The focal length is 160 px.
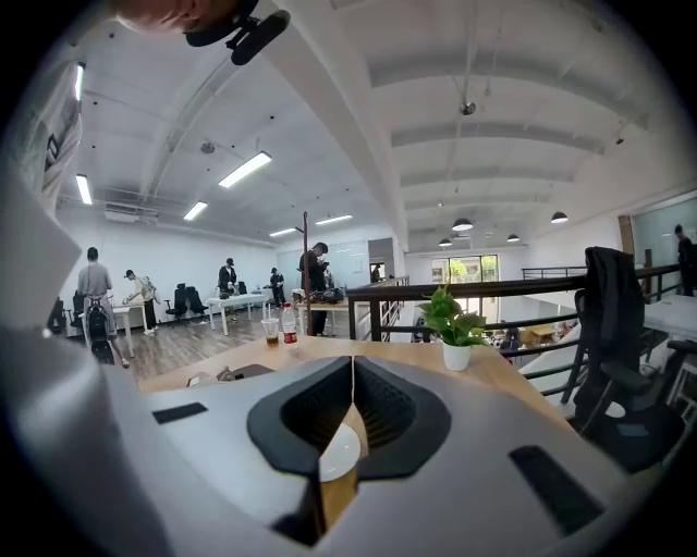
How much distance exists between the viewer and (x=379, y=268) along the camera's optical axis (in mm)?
5933

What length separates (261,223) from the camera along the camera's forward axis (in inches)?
239.46

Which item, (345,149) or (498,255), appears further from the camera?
(498,255)

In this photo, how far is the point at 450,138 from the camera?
92.12 inches

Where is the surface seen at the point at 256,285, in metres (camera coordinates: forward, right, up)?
(6.299, -3.974, -0.374)

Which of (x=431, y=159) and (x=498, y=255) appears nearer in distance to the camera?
(x=431, y=159)

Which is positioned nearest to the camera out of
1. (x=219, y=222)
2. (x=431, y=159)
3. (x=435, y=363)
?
(x=435, y=363)

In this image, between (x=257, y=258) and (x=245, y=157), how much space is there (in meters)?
4.536

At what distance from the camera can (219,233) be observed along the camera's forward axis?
15.932 feet

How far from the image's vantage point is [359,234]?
5.963 meters

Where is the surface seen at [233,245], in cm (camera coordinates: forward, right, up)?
(556.5, -461.2, 122.6)

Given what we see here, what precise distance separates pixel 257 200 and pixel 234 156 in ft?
6.943

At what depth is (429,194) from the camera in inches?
181.27

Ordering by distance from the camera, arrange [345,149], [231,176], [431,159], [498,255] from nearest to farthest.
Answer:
[345,149]
[231,176]
[431,159]
[498,255]

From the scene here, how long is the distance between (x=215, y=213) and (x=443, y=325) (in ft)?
23.177

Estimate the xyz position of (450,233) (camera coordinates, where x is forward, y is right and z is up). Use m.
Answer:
(6.249, 4.177, 1.839)

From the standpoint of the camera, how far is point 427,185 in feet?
13.428

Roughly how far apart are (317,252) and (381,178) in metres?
1.554

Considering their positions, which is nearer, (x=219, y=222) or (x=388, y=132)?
(x=388, y=132)

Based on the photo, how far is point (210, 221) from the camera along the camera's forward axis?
4.564 meters

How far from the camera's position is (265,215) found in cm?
570.1

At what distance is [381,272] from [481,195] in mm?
4437

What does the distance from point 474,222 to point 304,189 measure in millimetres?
6588
